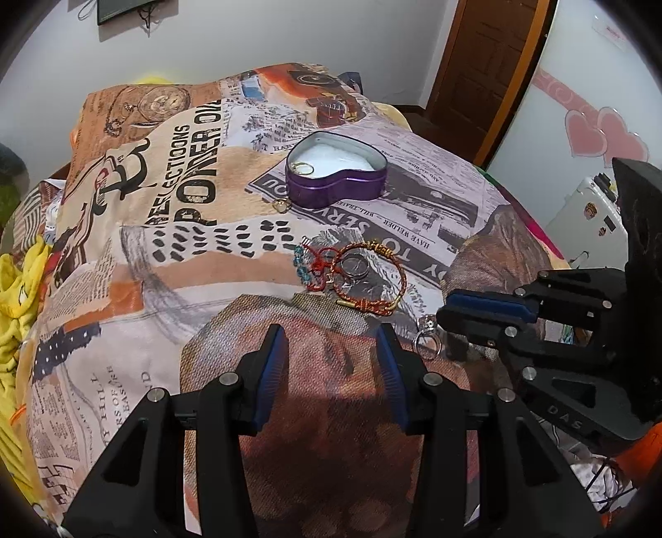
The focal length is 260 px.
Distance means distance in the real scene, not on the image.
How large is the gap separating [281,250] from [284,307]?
64 mm

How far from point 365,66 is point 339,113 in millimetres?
1470

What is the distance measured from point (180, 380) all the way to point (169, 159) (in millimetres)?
266

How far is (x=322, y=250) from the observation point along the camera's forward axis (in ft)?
0.651

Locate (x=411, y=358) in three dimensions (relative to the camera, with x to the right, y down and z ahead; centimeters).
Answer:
(3.1, 3.6, 9.1)

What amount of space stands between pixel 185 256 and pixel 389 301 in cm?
15.0

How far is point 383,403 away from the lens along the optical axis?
0.116m

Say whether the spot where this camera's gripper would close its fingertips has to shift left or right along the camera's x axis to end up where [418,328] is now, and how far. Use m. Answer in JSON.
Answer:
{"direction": "right", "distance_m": 0.059}

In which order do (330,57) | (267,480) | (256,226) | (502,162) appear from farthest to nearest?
(330,57), (502,162), (256,226), (267,480)

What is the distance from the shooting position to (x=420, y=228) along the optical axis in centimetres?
21.5

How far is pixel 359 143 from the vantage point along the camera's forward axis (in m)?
0.255

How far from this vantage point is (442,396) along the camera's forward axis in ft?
0.219

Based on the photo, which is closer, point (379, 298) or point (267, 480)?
point (267, 480)

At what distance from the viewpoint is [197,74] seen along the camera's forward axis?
895mm

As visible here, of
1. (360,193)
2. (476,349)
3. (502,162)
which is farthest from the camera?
(502,162)

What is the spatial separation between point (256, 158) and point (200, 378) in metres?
0.245

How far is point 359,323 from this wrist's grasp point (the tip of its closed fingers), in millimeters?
34

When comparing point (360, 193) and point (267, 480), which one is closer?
point (267, 480)

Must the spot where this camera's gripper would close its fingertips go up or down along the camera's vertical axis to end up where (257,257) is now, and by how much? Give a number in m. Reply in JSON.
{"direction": "up", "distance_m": 0.042}

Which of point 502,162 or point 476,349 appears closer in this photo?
point 476,349

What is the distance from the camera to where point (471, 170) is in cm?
32.0

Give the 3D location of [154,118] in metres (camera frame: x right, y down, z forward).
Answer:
(-0.370, -0.309, 0.366)

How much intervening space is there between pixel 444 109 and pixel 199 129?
209.0cm

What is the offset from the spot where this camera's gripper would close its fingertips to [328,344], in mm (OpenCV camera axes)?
(-1, 7, 2)

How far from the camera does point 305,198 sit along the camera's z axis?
0.223m

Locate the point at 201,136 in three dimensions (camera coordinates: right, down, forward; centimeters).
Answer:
(-17.3, -17.3, 27.5)

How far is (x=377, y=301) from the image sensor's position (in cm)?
16.8
